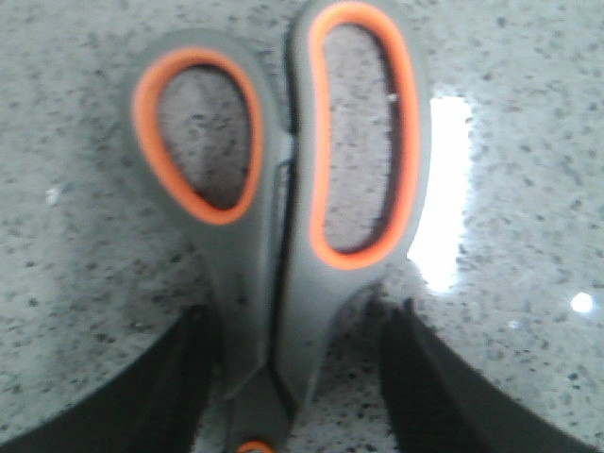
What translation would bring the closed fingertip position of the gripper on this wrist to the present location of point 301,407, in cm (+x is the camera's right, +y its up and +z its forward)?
(0.0, -1.8, 0.5)

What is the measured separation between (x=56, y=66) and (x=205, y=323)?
8.0 centimetres

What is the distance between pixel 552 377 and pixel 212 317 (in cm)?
9.4

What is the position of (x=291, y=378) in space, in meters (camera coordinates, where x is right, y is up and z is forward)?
(-0.003, -0.044, 0.119)

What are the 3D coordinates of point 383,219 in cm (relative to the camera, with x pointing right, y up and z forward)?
(2.2, -0.3, 12.5)

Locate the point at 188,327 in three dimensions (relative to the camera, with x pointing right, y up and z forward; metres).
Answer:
(-0.024, -0.025, 0.099)

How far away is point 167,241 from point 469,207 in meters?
0.083

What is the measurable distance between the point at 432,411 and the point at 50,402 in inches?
4.17

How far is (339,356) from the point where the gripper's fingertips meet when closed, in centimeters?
1.9

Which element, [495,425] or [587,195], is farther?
[587,195]

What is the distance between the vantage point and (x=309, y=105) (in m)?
0.116

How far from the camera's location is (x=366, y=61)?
0.123 metres

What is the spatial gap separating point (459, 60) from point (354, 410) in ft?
0.324

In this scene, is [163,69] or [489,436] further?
[163,69]

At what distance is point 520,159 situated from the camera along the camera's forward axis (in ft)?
0.408

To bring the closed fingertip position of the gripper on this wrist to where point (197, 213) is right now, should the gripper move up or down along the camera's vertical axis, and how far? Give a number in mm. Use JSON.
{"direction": "up", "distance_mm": 32}

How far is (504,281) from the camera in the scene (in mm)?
127

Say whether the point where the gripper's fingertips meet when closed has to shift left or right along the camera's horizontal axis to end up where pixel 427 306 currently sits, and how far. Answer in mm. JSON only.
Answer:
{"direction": "right", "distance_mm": 34}

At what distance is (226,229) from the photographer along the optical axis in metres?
0.117

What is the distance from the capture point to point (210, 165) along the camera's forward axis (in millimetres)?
127

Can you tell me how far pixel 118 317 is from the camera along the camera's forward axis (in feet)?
0.425

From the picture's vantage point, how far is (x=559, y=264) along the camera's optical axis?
126 mm

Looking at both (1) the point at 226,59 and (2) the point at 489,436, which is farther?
(1) the point at 226,59

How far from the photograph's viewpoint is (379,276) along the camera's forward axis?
0.385ft

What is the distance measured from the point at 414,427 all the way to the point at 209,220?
0.066 meters
